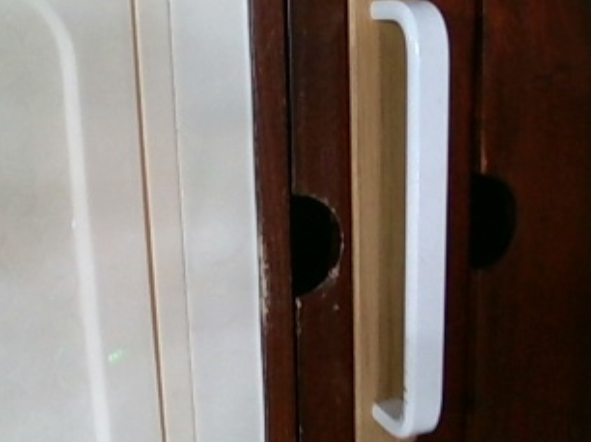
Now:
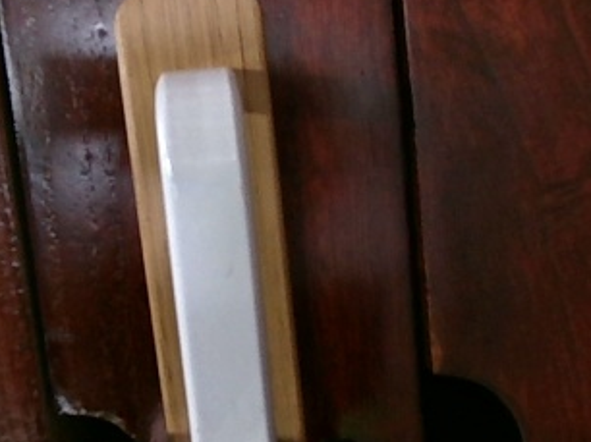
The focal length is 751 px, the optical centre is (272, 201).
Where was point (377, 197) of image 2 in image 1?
[463, 76]
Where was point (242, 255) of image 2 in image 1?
[442, 91]
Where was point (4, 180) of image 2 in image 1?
[282, 54]
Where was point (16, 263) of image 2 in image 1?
[282, 103]
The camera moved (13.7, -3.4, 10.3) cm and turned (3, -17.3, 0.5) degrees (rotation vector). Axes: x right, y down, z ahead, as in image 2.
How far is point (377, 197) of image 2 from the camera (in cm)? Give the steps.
Same point in image 1: (463, 76)
Lens distortion: small
Without the rotation = (463, 76) rotated by (-3, 17.3, -0.5) degrees = (730, 99)
Shift in x = 730 - 377 = 353 px
Pixels from centre = 730 - 272 = 458 px
Depth = (focal length · move right - pixels from centre · move ahead) / shift = (751 · 13.7 - 458 · 10.3) / 353 = (10288.7 - 4717.4) / 353 = 5571.3 / 353 = 15.8 cm
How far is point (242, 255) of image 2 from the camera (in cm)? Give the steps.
Same point in image 1: (442, 91)
Lens distortion: small
Without the rotation = (442, 91) rotated by (-3, 17.3, -0.5) degrees = (703, 117)
Shift in x = 703 - 242 = 461 px
Pixels from centre = 703 - 272 = 431 px
Depth = (focal length · move right - pixels from centre · move ahead) / shift = (751 · 13.7 - 431 · 10.3) / 461 = (10288.7 - 4439.3) / 461 = 5849.4 / 461 = 12.7 cm
